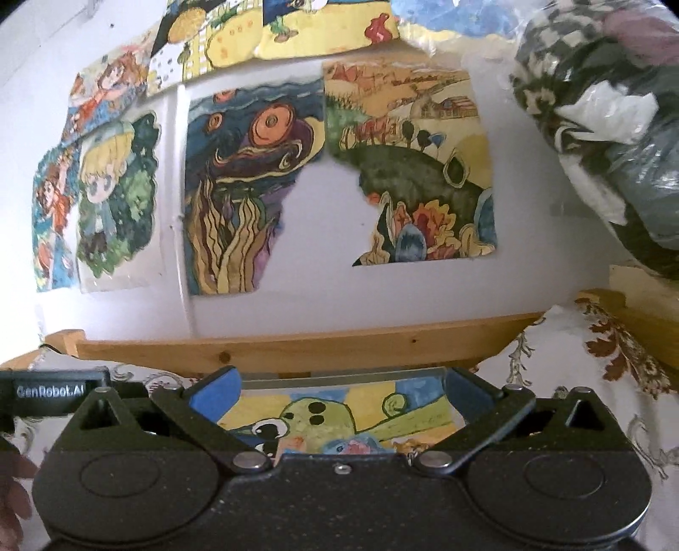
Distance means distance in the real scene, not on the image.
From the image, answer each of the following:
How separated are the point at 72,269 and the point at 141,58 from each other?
50.0cm

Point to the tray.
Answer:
(340, 380)

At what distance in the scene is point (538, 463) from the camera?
4.8 centimetres

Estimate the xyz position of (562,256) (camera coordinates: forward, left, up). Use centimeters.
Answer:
(46.3, -38.8, 6.4)

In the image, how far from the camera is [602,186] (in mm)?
278

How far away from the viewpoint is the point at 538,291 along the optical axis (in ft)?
1.559

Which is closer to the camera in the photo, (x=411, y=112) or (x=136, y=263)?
(x=411, y=112)

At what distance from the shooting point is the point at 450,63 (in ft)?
1.407

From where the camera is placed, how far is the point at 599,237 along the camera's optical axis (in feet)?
1.470

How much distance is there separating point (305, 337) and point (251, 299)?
0.415 ft

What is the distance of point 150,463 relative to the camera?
1.89 inches

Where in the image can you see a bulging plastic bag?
[603, 127]

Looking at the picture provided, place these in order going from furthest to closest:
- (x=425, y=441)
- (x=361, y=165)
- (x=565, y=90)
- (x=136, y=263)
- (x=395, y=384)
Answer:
(x=136, y=263) → (x=361, y=165) → (x=395, y=384) → (x=425, y=441) → (x=565, y=90)

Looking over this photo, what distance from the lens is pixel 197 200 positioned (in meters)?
0.489

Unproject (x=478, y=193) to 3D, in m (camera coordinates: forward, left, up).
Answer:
(0.462, -0.218, 0.158)

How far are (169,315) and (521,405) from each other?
0.577 meters

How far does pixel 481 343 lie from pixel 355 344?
0.599 feet

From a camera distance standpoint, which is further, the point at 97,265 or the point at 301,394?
the point at 97,265

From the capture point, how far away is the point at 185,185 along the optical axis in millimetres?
486
